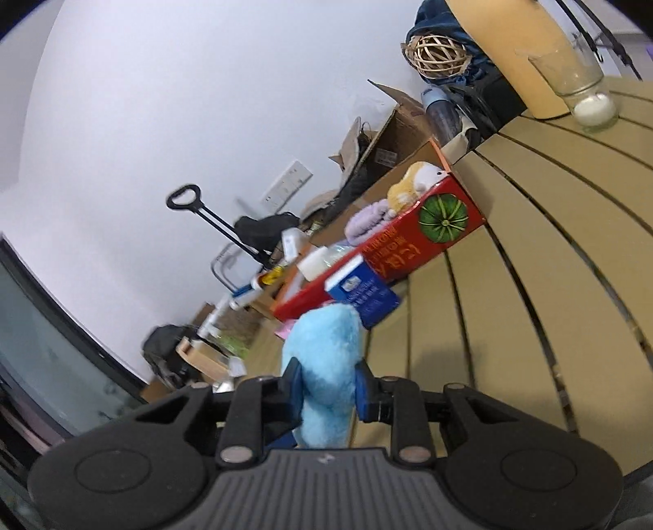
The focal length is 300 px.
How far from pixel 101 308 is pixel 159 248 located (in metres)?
0.70

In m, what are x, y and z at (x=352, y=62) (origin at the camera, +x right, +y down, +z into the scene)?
(0.086, -0.791, 0.804)

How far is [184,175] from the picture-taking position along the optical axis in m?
1.19

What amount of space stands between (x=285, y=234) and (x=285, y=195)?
1.914 feet

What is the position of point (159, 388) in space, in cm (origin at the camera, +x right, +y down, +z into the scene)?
(-106.3, 58.9, 165.4)

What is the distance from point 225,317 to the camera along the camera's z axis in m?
0.74

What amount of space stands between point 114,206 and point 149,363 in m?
0.96

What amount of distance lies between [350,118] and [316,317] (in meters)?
0.98

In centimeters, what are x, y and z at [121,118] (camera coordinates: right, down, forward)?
(-100.1, -86.2, 103.0)

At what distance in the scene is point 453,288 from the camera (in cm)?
27.2

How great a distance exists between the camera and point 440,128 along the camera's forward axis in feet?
1.83

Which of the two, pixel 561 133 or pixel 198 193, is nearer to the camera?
pixel 561 133

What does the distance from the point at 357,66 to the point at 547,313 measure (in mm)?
1021

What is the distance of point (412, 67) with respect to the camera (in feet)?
2.54

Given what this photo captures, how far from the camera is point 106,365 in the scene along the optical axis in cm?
153.5

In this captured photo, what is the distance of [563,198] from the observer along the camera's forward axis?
0.673 feet

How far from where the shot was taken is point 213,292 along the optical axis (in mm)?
1585

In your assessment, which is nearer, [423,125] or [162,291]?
[423,125]

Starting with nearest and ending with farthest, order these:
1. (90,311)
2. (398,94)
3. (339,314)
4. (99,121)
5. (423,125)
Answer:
(339,314)
(423,125)
(398,94)
(99,121)
(90,311)

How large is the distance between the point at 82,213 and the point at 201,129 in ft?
3.65

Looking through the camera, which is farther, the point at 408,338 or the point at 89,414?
the point at 89,414

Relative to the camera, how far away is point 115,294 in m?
1.72

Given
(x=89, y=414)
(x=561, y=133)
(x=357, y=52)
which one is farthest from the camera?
(x=89, y=414)
